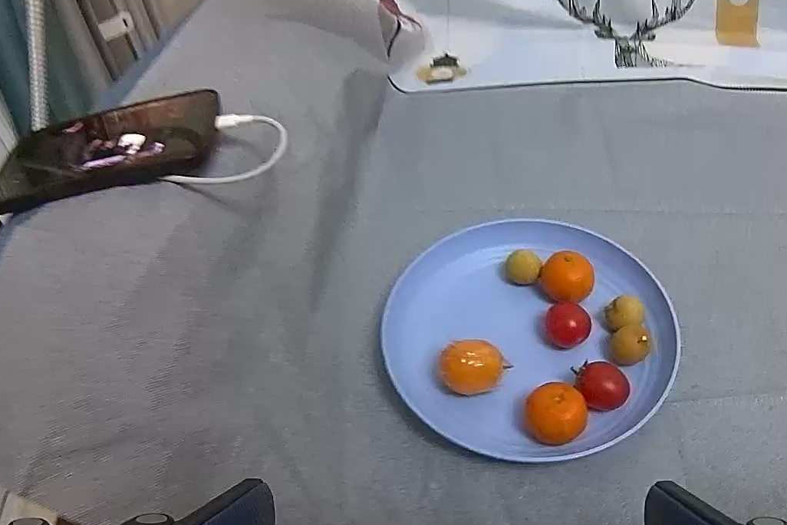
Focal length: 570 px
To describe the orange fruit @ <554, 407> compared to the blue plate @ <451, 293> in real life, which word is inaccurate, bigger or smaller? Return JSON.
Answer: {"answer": "bigger"}
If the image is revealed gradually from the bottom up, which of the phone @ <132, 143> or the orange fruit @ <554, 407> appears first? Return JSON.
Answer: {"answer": "the orange fruit"}
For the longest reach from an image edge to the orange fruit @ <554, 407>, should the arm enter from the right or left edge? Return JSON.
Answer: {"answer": "left"}
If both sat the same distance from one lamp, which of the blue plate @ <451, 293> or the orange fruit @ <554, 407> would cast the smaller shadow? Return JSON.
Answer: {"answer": "the orange fruit"}
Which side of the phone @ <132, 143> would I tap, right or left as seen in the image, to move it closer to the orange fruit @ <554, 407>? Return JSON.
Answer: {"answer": "left"}
